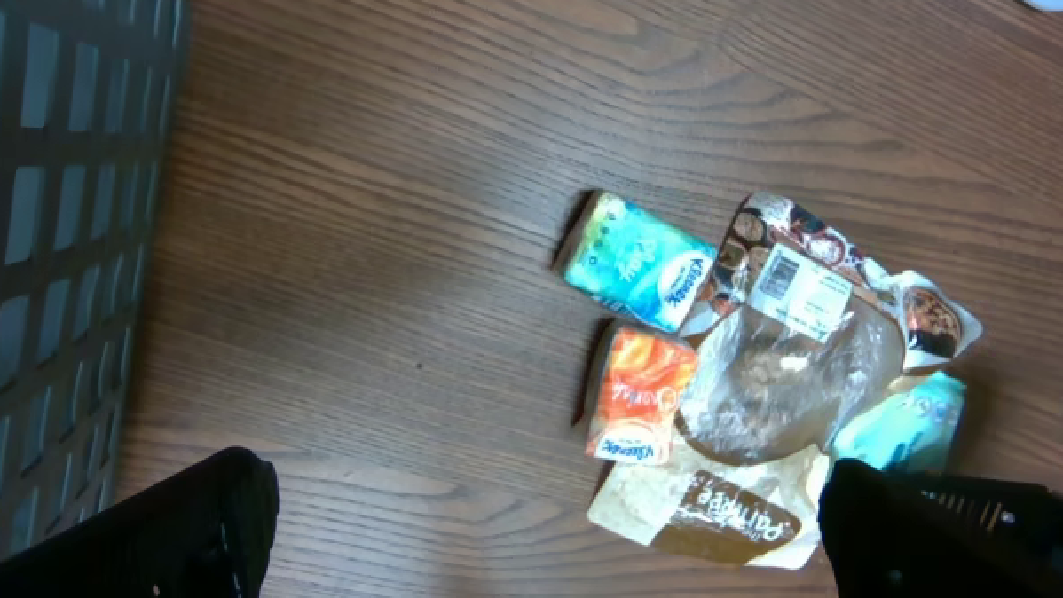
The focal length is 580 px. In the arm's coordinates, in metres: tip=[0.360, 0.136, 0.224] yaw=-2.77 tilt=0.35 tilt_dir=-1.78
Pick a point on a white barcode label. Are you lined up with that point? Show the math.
White barcode label: pixel (799, 295)
Where the gripper would land: (461, 272)
Error right in the picture ≈ 0.190 m
Error up in the picture ≈ -0.013 m
Picture right, in the arm's axes = (cos(yaw), sin(yaw)) = (cos(-2.77), sin(-2.77)) = (-0.932, -0.363)
Picture up, in the arm's axes = (-sin(yaw), cos(yaw)) = (0.363, -0.932)
Move = error right * picture right + error up * picture up = 0.190 * (-0.932, -0.363) + (-0.013) * (0.363, -0.932) = (-0.182, -0.057) m
Goal = tip + move = (0.360, 0.136) + (-0.182, -0.057) = (0.178, 0.079) m
Distance to move = sqrt((-0.182)^2 + (-0.057)^2) = 0.191 m
Lined up (within 0.02 m)? 0.191 >= 0.02, so no
